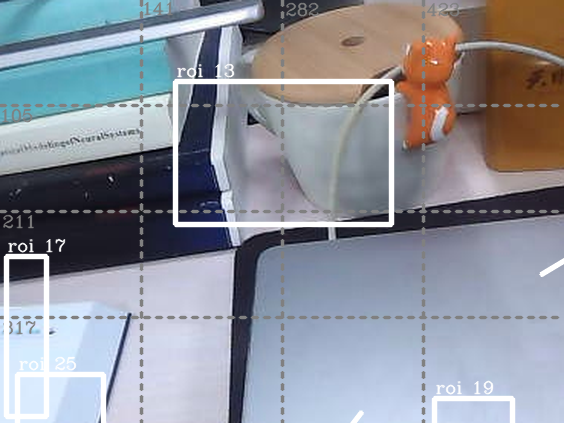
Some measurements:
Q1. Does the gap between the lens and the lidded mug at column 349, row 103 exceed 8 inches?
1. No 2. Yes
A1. 2

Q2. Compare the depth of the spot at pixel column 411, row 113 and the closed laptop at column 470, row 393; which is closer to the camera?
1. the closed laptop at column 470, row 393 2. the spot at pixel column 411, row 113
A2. 1

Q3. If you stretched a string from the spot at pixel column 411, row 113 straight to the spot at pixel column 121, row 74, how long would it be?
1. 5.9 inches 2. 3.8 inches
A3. 1

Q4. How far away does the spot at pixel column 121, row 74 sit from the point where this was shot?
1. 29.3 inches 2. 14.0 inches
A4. 2

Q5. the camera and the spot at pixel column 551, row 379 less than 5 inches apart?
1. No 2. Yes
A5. 1

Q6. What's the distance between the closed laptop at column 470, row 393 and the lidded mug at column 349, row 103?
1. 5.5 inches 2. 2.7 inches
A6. 1

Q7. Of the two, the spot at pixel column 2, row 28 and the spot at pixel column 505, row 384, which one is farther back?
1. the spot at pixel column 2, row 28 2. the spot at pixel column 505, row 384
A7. 1

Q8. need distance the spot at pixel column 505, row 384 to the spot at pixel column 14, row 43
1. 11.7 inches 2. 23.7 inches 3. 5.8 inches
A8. 1

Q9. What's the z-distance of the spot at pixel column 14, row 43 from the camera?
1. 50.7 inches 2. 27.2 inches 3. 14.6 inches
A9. 3

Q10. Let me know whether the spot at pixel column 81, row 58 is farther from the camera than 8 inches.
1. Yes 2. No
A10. 1

